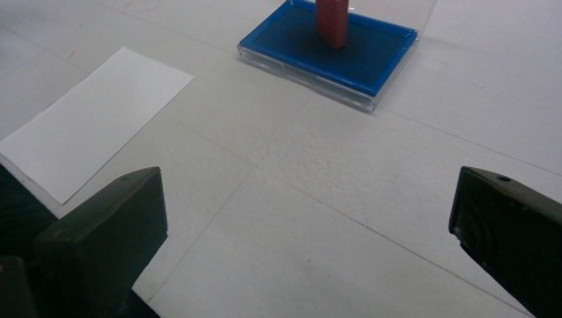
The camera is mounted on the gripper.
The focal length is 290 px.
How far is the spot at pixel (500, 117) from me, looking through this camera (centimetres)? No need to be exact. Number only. 21
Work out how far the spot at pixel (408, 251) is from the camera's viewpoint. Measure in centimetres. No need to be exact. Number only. 17
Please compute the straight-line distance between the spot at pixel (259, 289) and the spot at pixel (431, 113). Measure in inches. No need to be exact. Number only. 7
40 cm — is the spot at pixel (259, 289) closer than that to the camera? Yes
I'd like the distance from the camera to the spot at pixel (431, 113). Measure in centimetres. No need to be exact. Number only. 22
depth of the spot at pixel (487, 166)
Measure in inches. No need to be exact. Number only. 7
